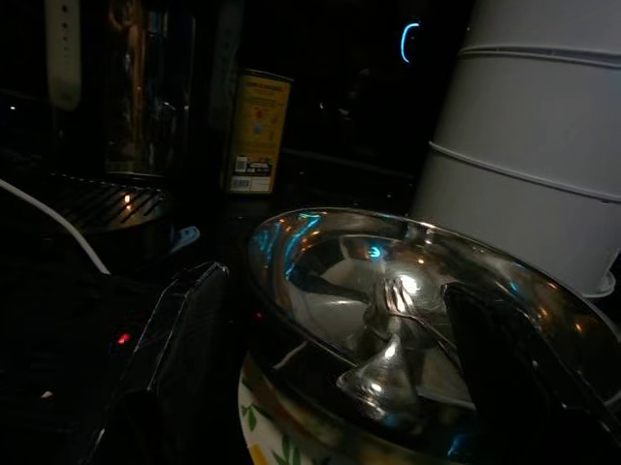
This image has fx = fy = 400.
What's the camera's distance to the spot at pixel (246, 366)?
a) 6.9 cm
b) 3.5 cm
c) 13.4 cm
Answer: c)
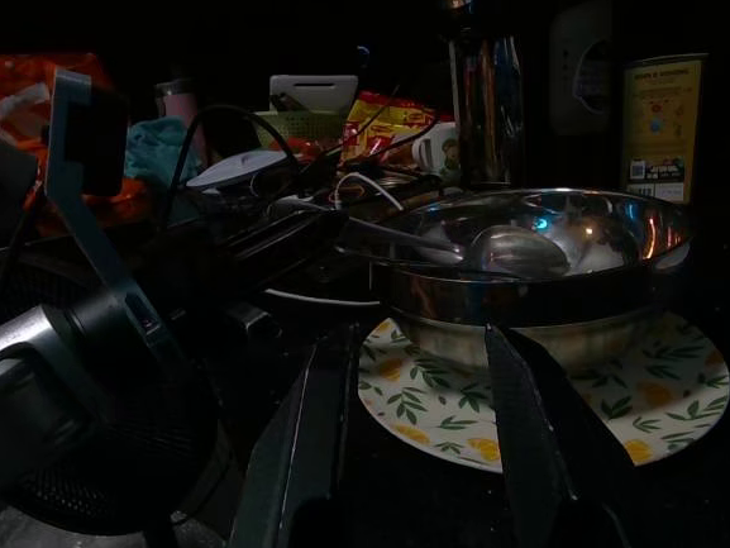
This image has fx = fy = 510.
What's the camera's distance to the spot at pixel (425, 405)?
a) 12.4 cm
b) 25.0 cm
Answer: b)
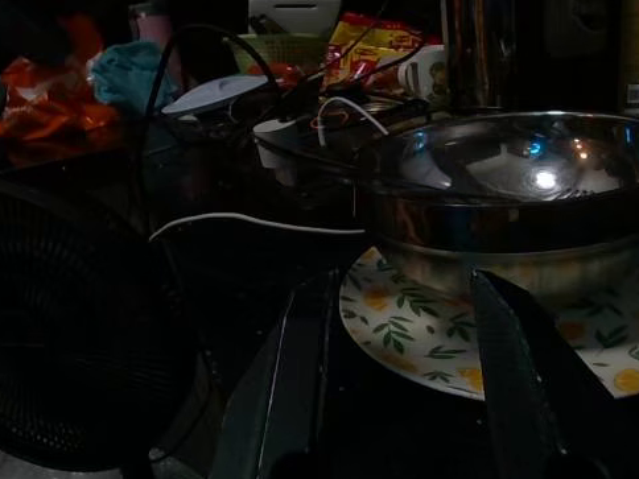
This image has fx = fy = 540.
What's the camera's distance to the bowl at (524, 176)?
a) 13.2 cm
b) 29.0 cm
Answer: b)
